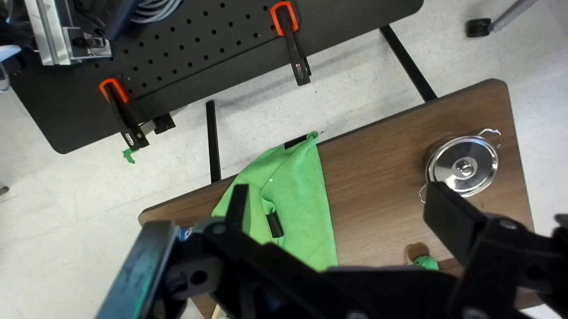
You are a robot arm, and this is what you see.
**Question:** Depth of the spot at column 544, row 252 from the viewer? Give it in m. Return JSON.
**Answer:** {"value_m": 0.110}

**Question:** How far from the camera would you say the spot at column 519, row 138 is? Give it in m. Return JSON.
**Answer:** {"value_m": 1.200}

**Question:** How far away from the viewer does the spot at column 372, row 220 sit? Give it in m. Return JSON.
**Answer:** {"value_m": 0.554}

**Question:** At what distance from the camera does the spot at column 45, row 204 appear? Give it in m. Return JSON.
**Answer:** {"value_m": 1.422}

